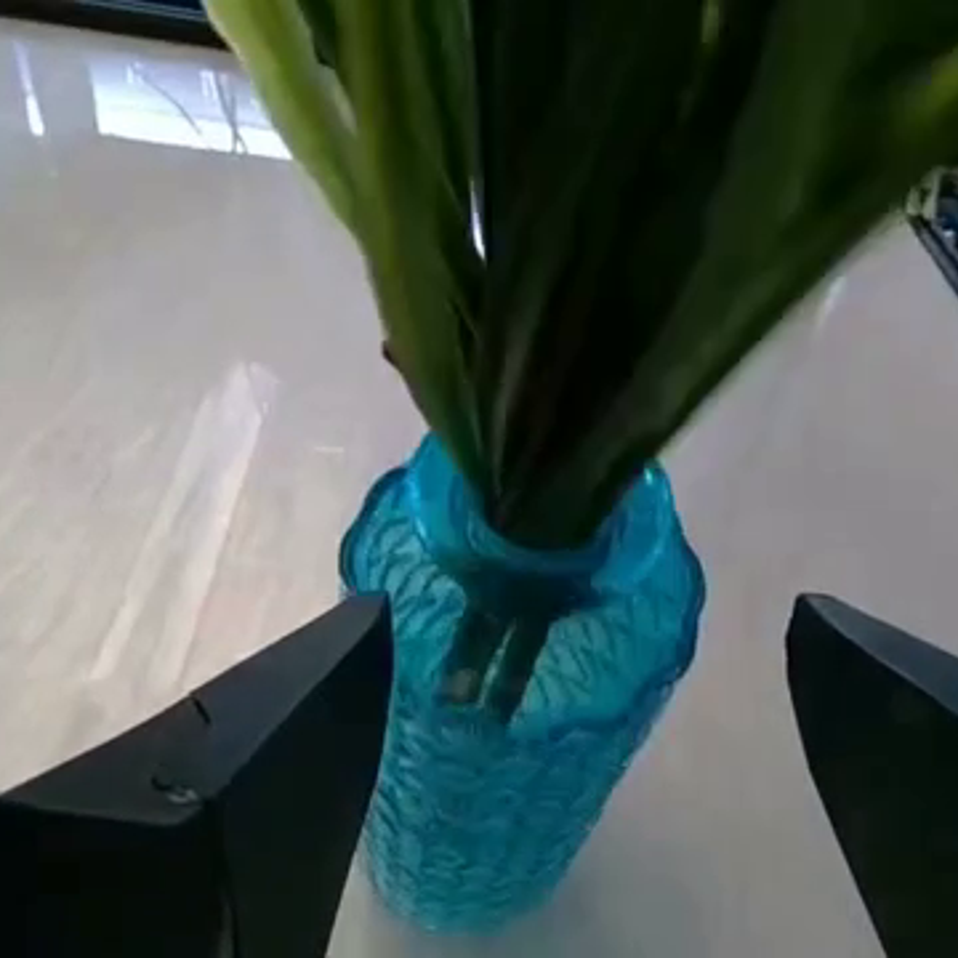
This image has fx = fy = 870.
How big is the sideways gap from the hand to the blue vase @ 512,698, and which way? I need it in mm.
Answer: 10 millimeters left
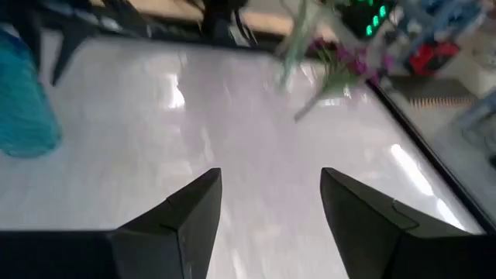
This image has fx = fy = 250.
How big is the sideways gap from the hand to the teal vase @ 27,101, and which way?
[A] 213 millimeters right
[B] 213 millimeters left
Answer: [B]
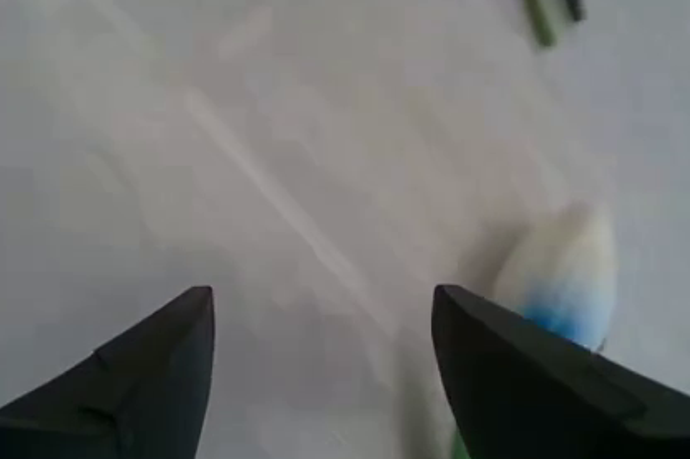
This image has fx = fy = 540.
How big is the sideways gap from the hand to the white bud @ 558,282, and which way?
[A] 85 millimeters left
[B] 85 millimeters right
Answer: [B]
